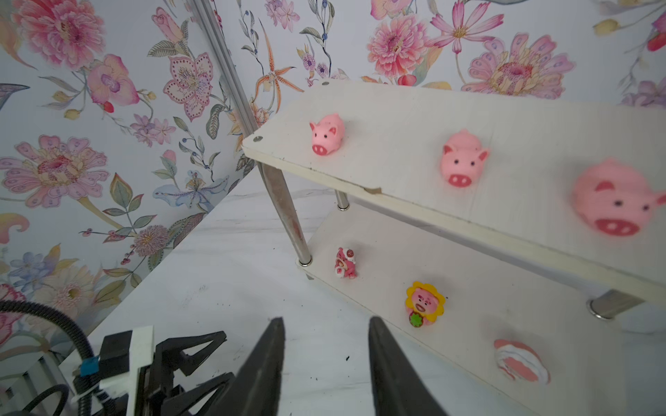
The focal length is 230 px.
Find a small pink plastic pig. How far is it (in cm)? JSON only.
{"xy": [329, 130], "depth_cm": 23.8}
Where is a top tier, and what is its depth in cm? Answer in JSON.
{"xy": [544, 137], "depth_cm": 21.6}
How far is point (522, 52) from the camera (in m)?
0.388
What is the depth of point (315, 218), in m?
0.654
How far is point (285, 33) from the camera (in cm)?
57.2
